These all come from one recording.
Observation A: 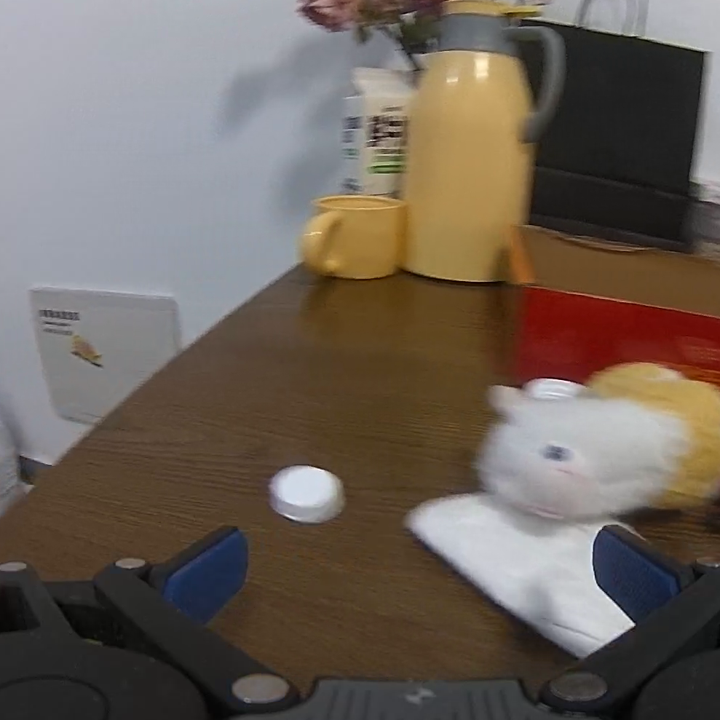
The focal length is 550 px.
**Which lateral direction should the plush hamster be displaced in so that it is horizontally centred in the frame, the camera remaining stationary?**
left

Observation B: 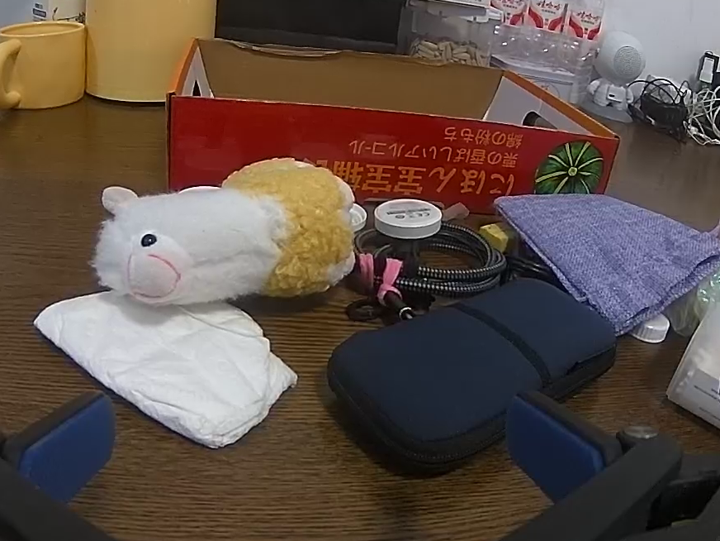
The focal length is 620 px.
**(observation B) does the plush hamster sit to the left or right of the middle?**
left

